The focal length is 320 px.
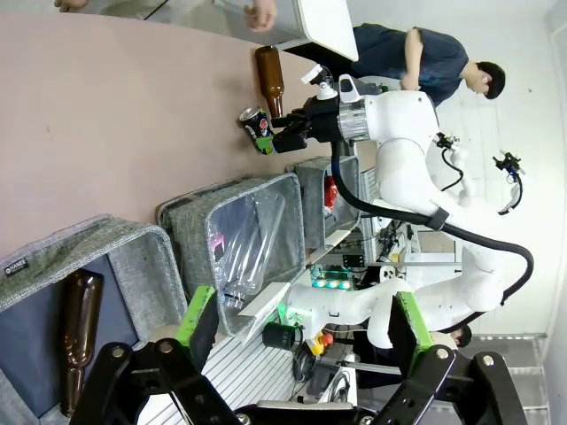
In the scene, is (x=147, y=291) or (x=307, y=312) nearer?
(x=147, y=291)

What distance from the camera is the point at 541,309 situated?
2.548 meters

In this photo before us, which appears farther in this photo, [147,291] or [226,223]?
[226,223]

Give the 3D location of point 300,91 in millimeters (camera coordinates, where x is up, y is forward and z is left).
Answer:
(365, 886, -50)

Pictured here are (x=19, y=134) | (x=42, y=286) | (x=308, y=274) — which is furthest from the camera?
(x=308, y=274)

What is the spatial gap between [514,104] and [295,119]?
2778 mm

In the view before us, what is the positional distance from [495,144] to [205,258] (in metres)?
2.993

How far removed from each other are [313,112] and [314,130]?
0.036 m

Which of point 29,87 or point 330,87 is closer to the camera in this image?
point 29,87

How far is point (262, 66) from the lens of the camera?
686 millimetres

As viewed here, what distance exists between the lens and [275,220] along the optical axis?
0.691 m

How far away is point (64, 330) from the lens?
1.029 ft

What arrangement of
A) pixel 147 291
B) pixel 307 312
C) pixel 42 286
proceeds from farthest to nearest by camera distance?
pixel 307 312
pixel 147 291
pixel 42 286

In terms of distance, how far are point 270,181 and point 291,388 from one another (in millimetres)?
881

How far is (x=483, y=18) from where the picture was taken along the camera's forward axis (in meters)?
2.122

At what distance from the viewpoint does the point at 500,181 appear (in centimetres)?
252.7

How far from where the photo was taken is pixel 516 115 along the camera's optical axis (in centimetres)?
227.9

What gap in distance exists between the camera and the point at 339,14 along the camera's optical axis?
48.59 inches

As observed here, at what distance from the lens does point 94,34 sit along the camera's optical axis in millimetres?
357

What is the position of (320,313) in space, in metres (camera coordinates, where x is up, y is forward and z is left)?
(-0.312, 1.002, -0.119)

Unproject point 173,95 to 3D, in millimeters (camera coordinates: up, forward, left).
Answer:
(207, 497, 187)

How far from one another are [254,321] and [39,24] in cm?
58.1

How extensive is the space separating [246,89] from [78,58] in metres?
0.389
